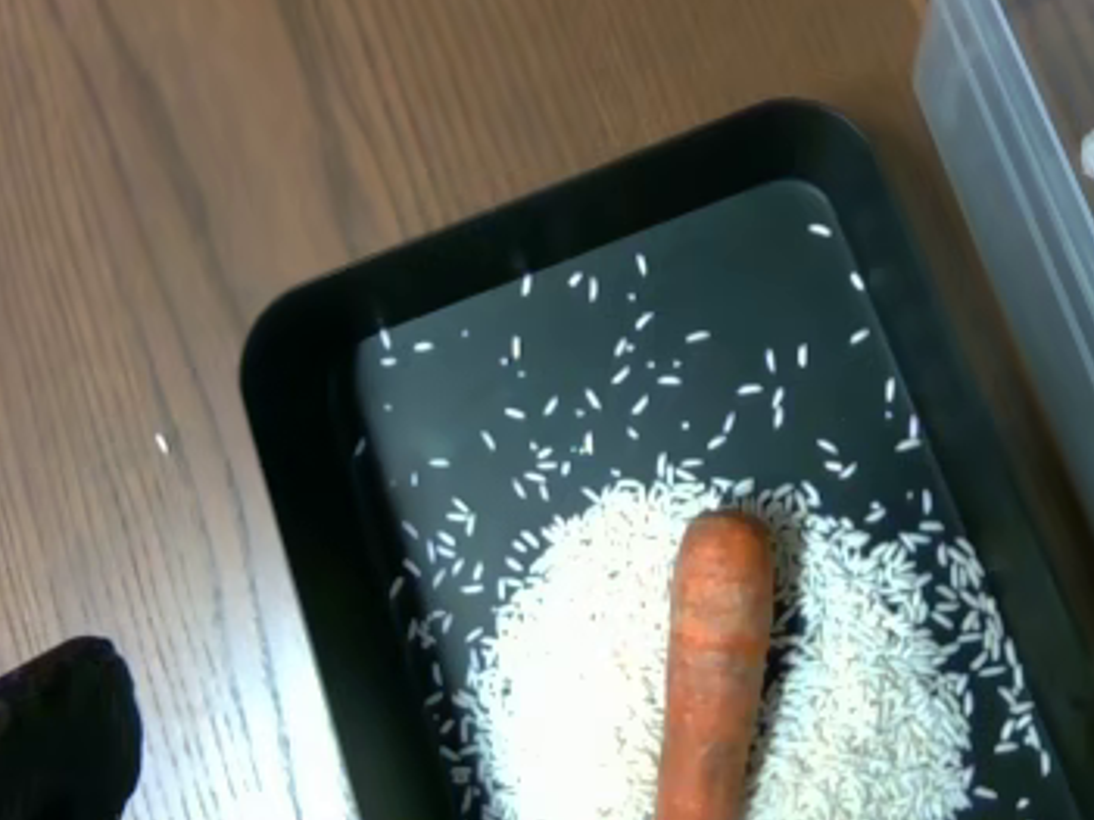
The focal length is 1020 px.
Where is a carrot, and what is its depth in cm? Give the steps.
Pixel: (724, 584)
Opposite edges: (667, 699), (757, 706)
Apparent span = sqrt((757 - 667)^2 + (706 - 699)^2) = 90 px
True span: about 2.4 cm
Depth = focal length * true span / apparent span = 1020 * 2.4 / 90 = 27.2 cm
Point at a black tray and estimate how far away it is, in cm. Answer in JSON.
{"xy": [709, 204], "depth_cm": 31.0}
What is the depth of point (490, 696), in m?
0.30
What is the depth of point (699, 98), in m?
0.32
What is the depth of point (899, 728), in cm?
28.0
